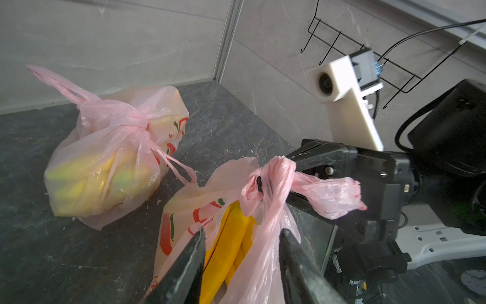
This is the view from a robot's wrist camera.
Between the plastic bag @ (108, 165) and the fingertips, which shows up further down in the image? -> the fingertips
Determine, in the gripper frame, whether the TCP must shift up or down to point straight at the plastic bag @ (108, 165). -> down
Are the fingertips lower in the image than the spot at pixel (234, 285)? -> no
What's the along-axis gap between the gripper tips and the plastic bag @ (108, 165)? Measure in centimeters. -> roughly 16 cm
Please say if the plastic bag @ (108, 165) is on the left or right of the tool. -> left
